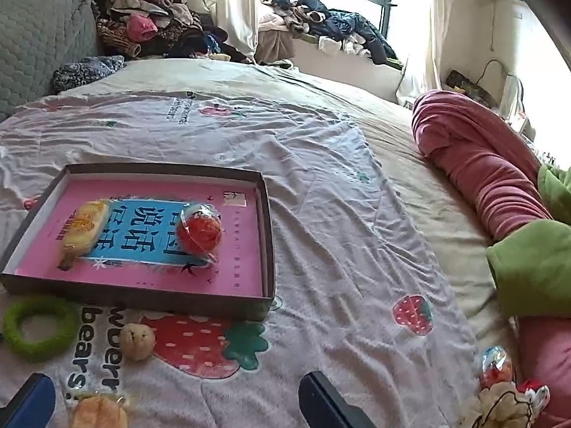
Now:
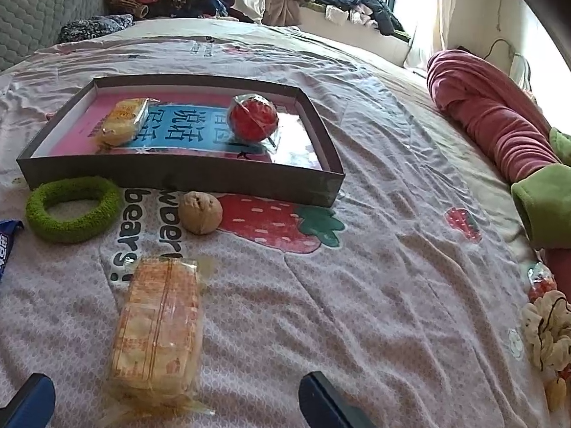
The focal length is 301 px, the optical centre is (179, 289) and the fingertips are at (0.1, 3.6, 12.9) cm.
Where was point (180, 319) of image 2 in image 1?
out of view
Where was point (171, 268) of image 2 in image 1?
[101, 405]
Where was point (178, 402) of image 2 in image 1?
out of view
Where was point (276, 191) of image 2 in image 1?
[211, 310]
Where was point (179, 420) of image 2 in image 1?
out of view
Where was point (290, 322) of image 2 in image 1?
out of view
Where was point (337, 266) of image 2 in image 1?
[248, 391]
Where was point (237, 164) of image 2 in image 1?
[171, 294]
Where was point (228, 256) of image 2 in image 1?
[153, 384]
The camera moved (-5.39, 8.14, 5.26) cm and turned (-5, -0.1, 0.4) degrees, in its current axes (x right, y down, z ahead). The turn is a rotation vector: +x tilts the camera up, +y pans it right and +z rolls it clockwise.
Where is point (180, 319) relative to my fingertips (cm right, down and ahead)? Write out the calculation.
Match in image 1: out of view, so can't triangulate
Depth by eye ≈ 14.6 cm
Right of the camera = (x - centre x) × depth / focal length = (180 - 179) × 14.6 / 301 = 0.0 cm
Down from the camera = (y - centre y) × depth / focal length = (319 - 289) × 14.6 / 301 = 1.5 cm
Offset = (right, down, depth) - fingertips = (0.0, 1.5, 14.6) - (0.1, 3.6, 12.9) = (-0.1, -2.1, 1.7) cm
Between the fingers? no
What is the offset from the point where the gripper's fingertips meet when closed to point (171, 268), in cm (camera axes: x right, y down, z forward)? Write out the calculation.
Match in image 1: (101, 405)
Lens distortion: too large to triangulate
Depth by eye ≈ 16.7 cm
Right of the camera = (x - centre x) × depth / focal length = (171 - 179) × 16.7 / 301 = -0.4 cm
Down from the camera = (y - centre y) × depth / focal length = (268 - 289) × 16.7 / 301 = -1.2 cm
Offset = (right, down, depth) - fingertips = (-0.4, -1.2, 16.7) - (0.1, 3.6, 12.9) = (-0.5, -4.8, 3.8) cm
Between the fingers? no
